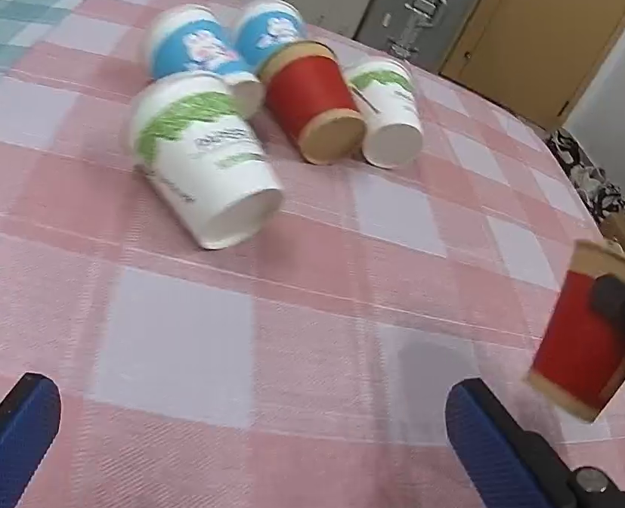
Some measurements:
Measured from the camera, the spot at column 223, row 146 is 23.8 centimeters away.
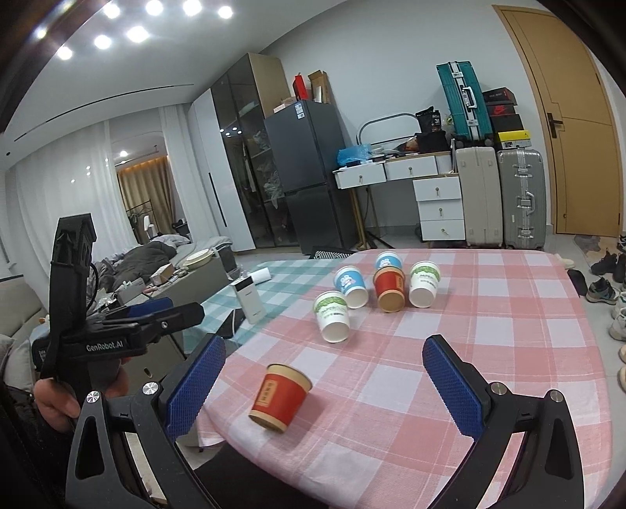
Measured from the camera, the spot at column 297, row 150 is 198.3 centimeters away.
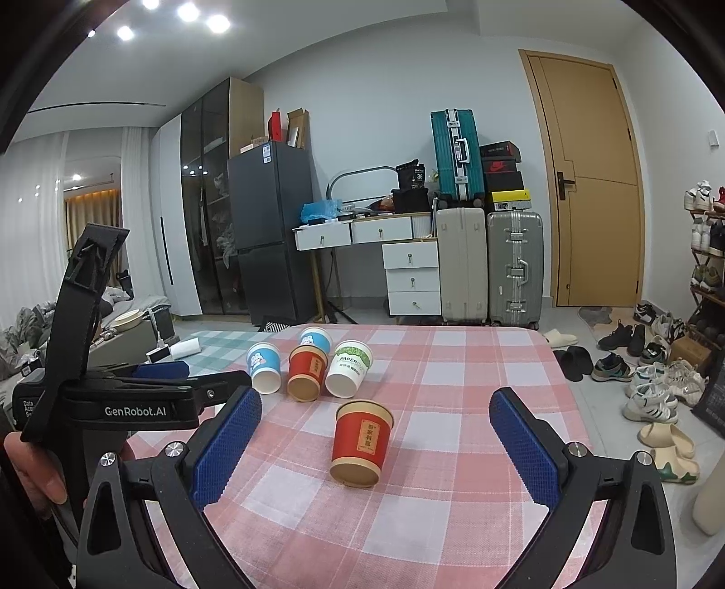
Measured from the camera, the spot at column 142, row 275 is 236.0 centimeters away.
